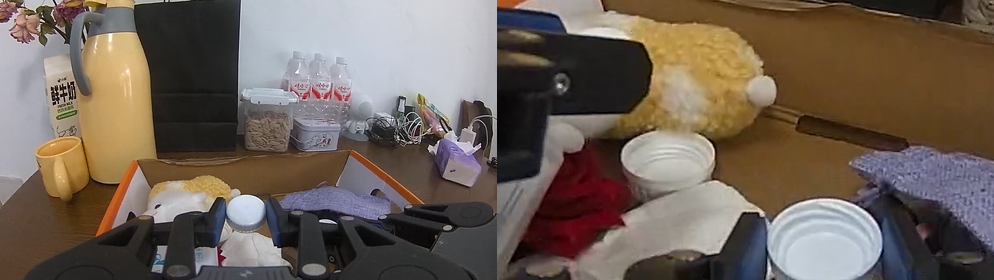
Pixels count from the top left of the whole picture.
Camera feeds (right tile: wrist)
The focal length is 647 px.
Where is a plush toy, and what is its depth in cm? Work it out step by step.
Location: (686, 80)
Edges: (669, 130), (670, 22)
Span in pixels = sqrt((670 - 669)**2 + (130 - 22)**2) = 108 px
Physical span ~ 4.9 cm
Depth = focal length * physical span / span in pixels = 647 * 4.9 / 108 = 29.4 cm
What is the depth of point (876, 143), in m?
0.316
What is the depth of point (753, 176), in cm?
29.0
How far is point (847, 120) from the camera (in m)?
0.327
